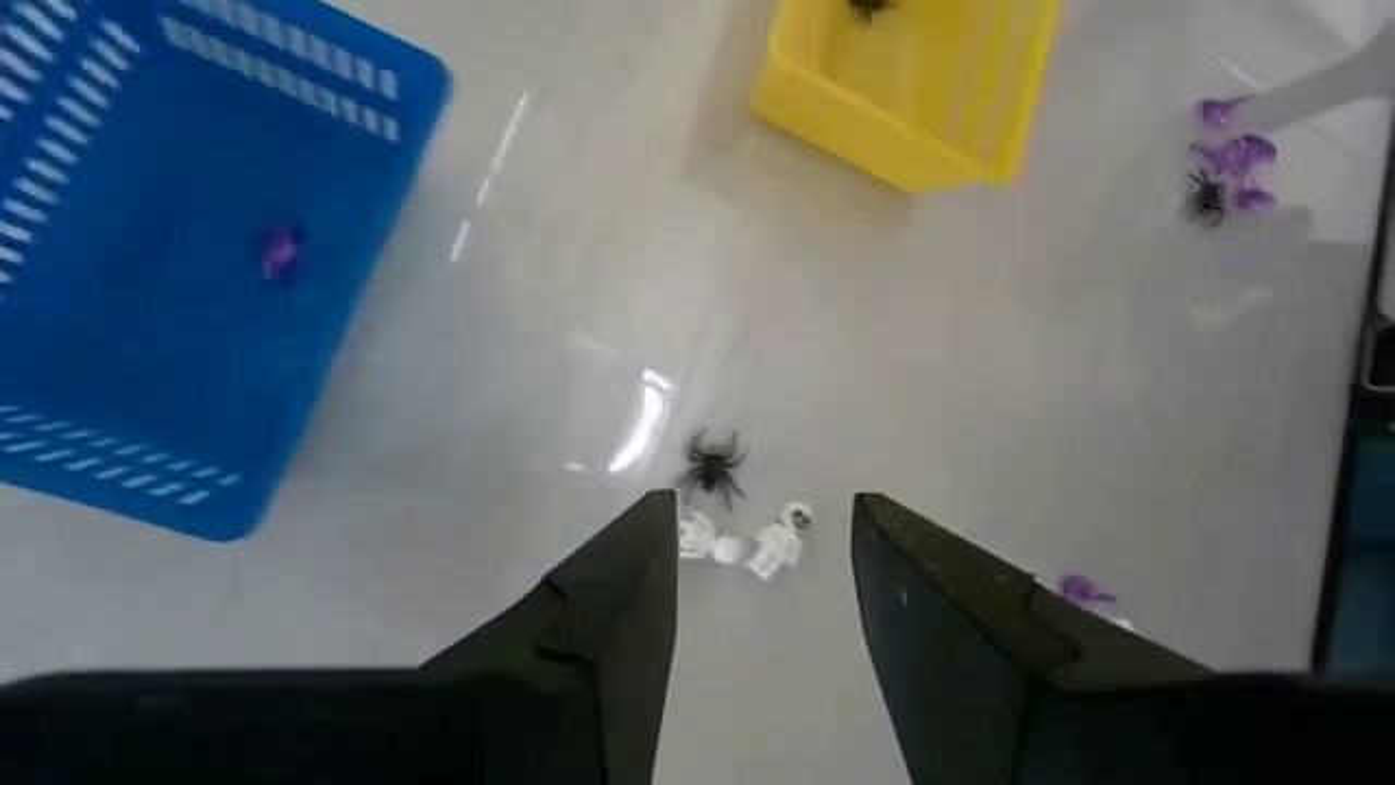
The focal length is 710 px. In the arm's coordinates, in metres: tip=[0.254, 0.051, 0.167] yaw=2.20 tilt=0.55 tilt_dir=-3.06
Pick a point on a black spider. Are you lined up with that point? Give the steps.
Black spider: at (713, 459)
Spot straight below the gripper: (597, 499)
Gap right in the image ≈ 0.048 m
Gap up in the image ≈ 0.016 m
Image right, in the arm's axes = (cos(yaw), sin(yaw)) = (cos(2.20), sin(2.20)) = (-0.589, 0.808)
Image up, in the arm's axes = (-sin(yaw), cos(yaw)) = (-0.808, -0.589)
Move = gap right × image right + gap up × image up = 0.048 × (-0.589, 0.808) + 0.016 × (-0.808, -0.589) = (-0.041, 0.029) m
Goal = tip + move = (0.254, 0.051) + (-0.041, 0.029) = (0.213, 0.080) m
Length of the move = √((-0.041)² + 0.029²) = 0.050 m
Lined up (within 0.02 m)? 0.050 ≥ 0.02, so no
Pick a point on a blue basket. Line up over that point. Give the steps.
Blue basket: at (214, 121)
Spot straight below the gripper: (597, 499)
Gap right in the image ≈ -0.135 m
Gap up in the image ≈ 0.130 m
Image right, in the arm's axes = (cos(yaw), sin(yaw)) = (cos(2.20), sin(2.20)) = (-0.589, 0.808)
Image up, in the arm's axes = (-sin(yaw), cos(yaw)) = (-0.808, -0.589)
Move = gap right × image right + gap up × image up = -0.135 × (-0.589, 0.808) + 0.130 × (-0.808, -0.589) = (-0.026, -0.186) m
Goal = tip + move = (0.254, 0.051) + (-0.026, -0.186) = (0.228, -0.135) m
Length of the move = √((-0.026)² + (-0.186)²) = 0.188 m
Lined up before moving (within 0.02 m)? 0.188 ≥ 0.02, so no
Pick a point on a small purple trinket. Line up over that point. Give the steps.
Small purple trinket: at (284, 240)
Spot straight below the gripper: (597, 499)
Gap right in the image ≈ -0.112 m
Gap up in the image ≈ 0.091 m
Image right, in the arm's axes = (cos(yaw), sin(yaw)) = (cos(2.20), sin(2.20)) = (-0.589, 0.808)
Image up, in the arm's axes = (-sin(yaw), cos(yaw)) = (-0.808, -0.589)
Move = gap right × image right + gap up × image up = -0.112 × (-0.589, 0.808) + 0.091 × (-0.808, -0.589) = (-0.008, -0.144) m
Goal = tip + move = (0.254, 0.051) + (-0.008, -0.144) = (0.246, -0.093) m
Length of the move = √((-0.008)² + (-0.144)²) = 0.144 m
Lined up before moving (within 0.02 m)? 0.144 ≥ 0.02, so no
